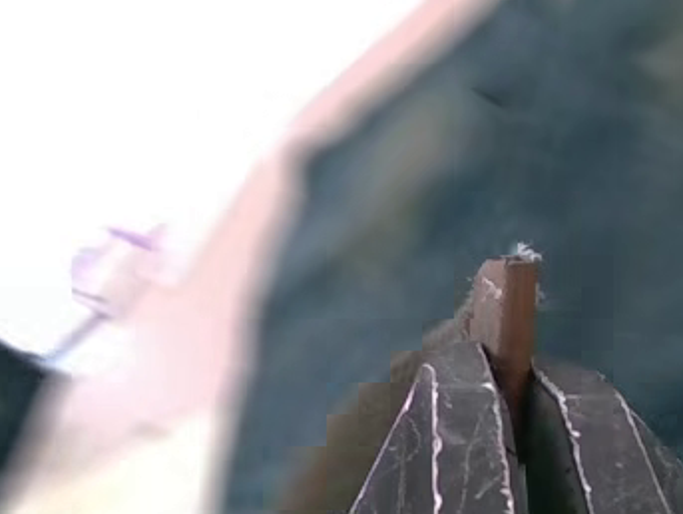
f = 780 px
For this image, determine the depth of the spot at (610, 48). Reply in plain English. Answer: The spot at (610, 48) appears at a camera distance of 36.9 cm.
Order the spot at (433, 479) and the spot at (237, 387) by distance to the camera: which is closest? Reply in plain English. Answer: Looking at the spot at (433, 479) and the spot at (237, 387), the camera sits closer to the spot at (433, 479).
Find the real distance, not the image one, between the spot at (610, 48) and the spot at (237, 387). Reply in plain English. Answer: The spot at (610, 48) and the spot at (237, 387) sit about 30.9 cm from each other.
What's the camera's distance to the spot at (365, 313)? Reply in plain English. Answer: The camera is separated from the spot at (365, 313) by 42.9 cm.
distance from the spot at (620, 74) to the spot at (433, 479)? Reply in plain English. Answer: The distance from the spot at (620, 74) to the spot at (433, 479) is 32.7 cm.
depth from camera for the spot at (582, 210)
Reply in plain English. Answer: Seen from the camera, the spot at (582, 210) lies at a depth of 32.4 cm.
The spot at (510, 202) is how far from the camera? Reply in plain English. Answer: By my estimate, the spot at (510, 202) is 36.7 cm from the camera.
